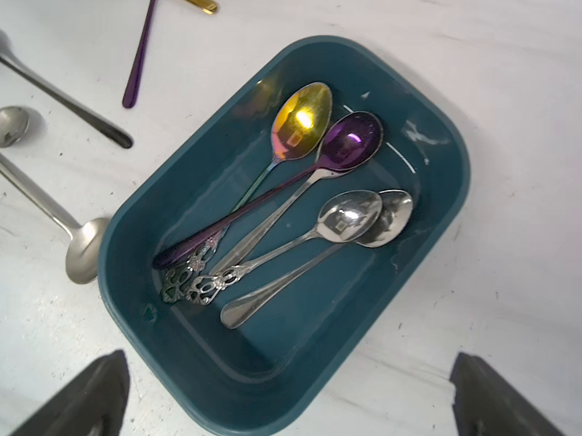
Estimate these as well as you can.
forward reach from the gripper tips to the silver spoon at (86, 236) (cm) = 18.2
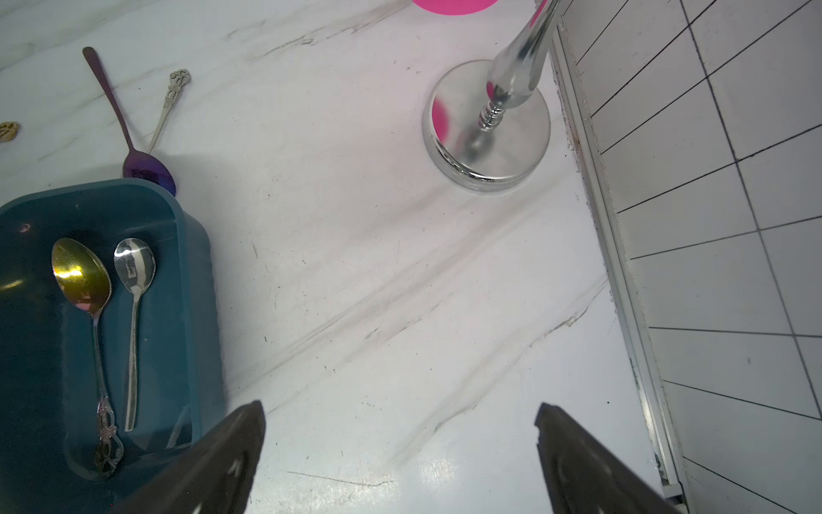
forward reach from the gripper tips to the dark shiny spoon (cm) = 23.7
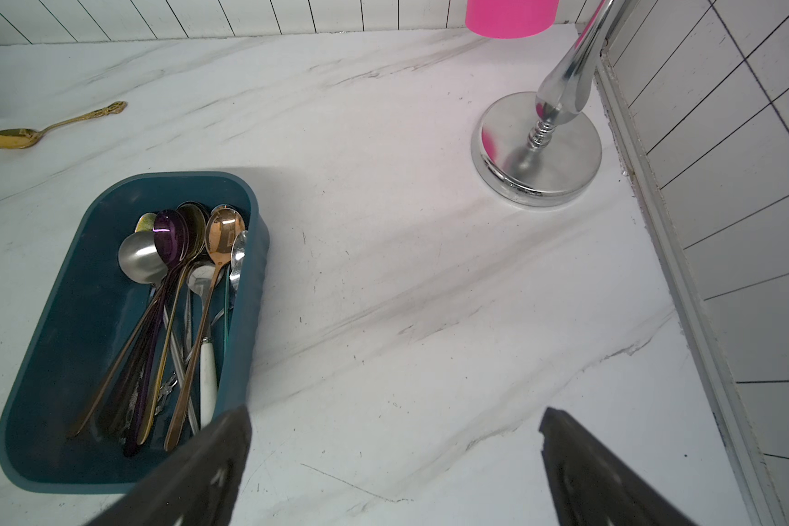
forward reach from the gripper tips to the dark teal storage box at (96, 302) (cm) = 17.7
